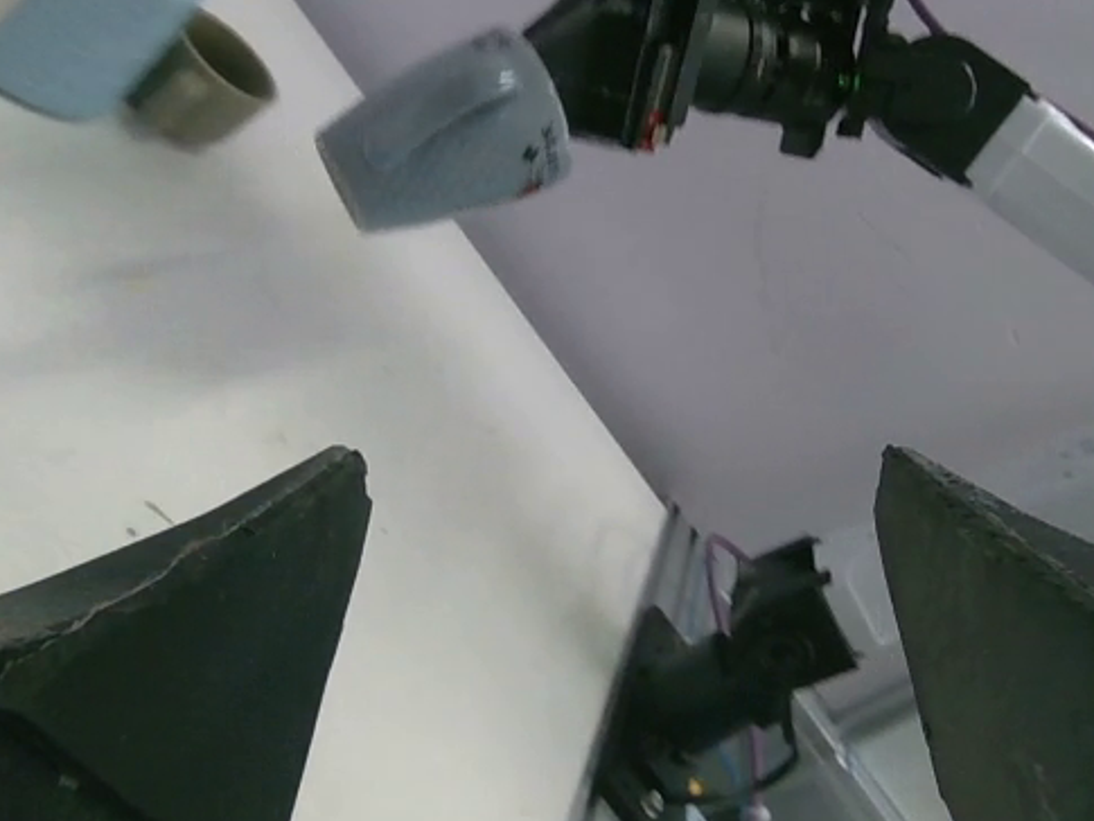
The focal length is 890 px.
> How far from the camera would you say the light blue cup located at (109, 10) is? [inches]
15.3 inches
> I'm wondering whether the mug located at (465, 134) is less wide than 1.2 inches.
No
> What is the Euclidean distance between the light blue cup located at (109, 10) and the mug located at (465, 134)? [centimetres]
19.0 centimetres
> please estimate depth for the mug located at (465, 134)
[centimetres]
33.4 centimetres
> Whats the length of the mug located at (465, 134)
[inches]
3.6 inches
